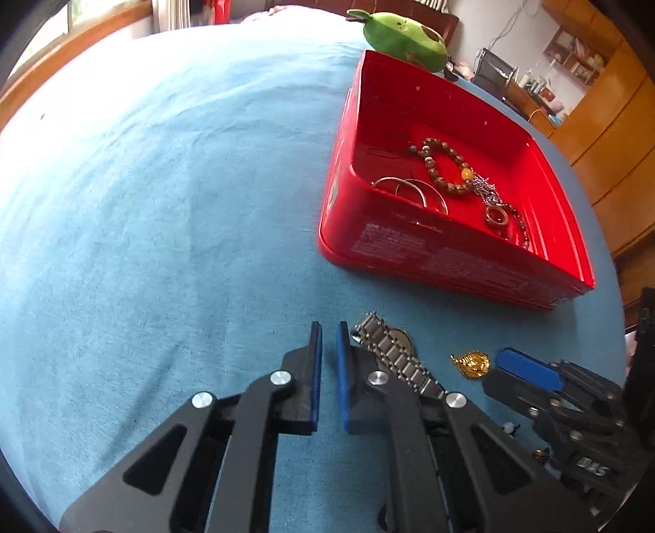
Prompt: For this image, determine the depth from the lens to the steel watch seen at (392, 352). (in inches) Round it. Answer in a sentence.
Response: The steel watch seen at (392, 352) appears at a camera distance of 5 inches.

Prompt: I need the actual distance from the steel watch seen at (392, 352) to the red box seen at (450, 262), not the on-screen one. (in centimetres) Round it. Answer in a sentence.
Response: The Euclidean distance from the steel watch seen at (392, 352) to the red box seen at (450, 262) measures 6 centimetres.

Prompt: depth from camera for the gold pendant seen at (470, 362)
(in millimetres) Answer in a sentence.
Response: The camera is separated from the gold pendant seen at (470, 362) by 144 millimetres.

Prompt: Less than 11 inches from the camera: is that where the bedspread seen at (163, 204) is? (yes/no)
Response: Yes.

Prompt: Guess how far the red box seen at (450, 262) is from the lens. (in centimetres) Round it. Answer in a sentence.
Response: Measured from the camera, the red box seen at (450, 262) is 13 centimetres away.

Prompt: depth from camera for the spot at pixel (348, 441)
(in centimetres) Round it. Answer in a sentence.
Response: Measured from the camera, the spot at pixel (348, 441) is 12 centimetres away.

